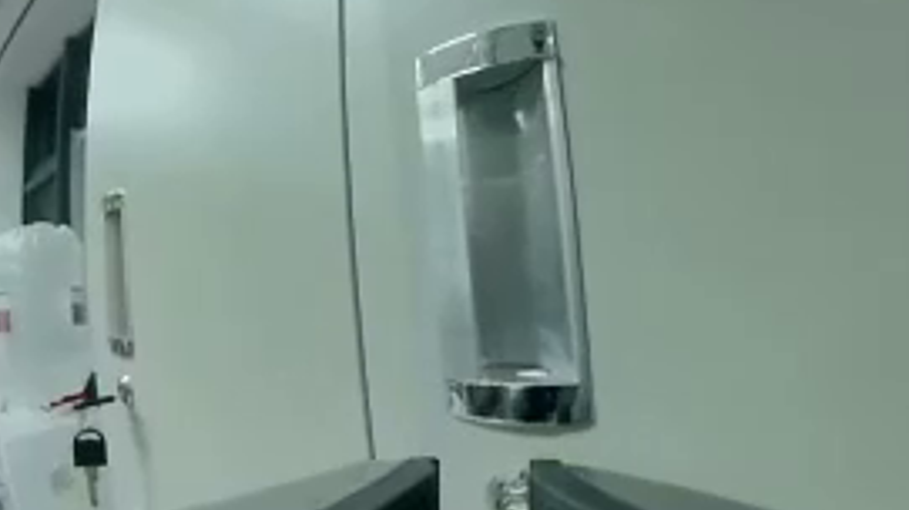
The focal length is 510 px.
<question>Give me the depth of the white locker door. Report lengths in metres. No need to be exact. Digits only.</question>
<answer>0.10</answer>
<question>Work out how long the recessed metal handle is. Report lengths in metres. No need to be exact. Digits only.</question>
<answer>0.12</answer>
